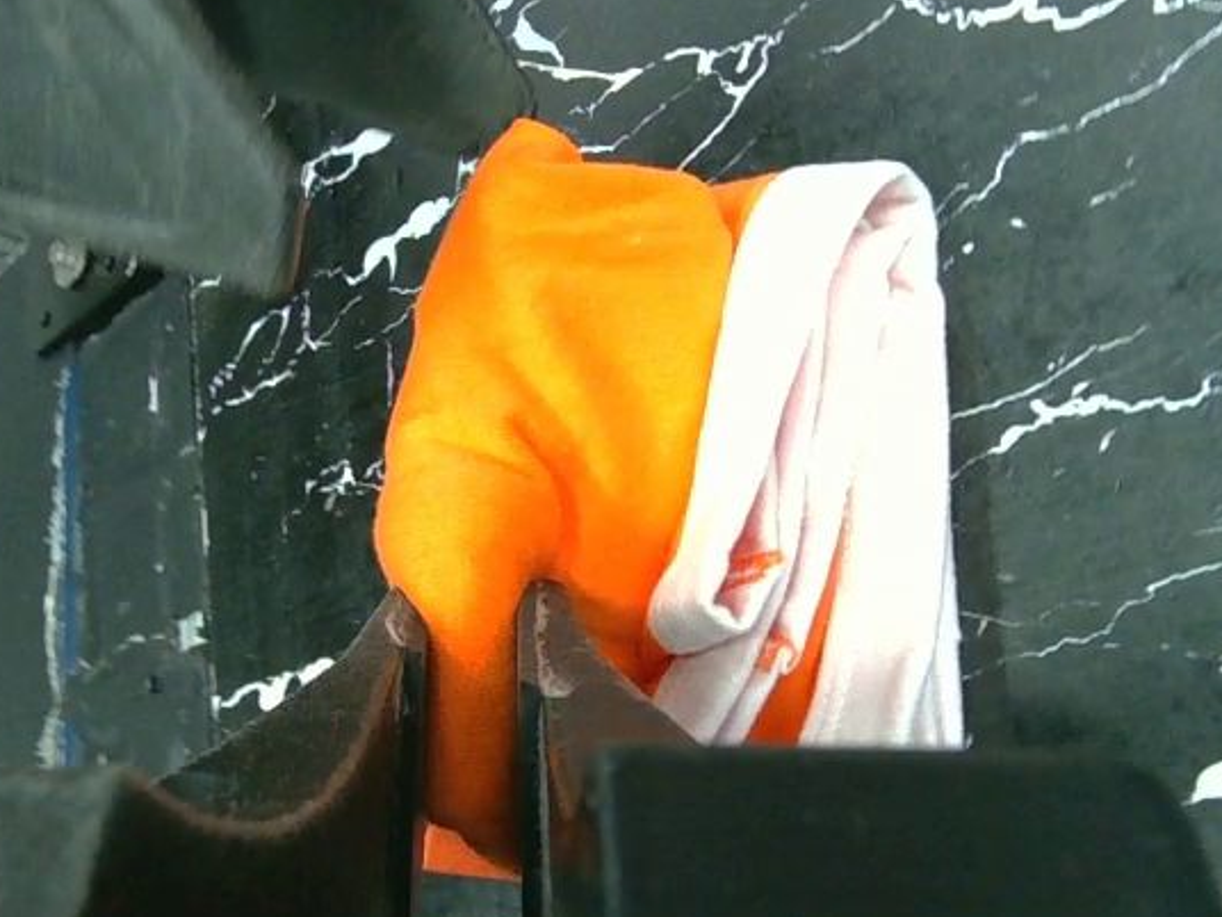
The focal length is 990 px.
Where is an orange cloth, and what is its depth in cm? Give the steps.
Pixel: (541, 450)
Edge pixels: (459, 869), (609, 164)
Apparent size = √((609 - 459)² + (869 - 164)²) = 721 px
Real size ≈ 10.1 cm
Depth = focal length · real size / apparent size = 990 · 10.1 / 721 = 13.9 cm
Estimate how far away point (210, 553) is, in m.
0.260
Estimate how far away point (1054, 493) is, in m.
0.140
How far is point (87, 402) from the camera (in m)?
0.323
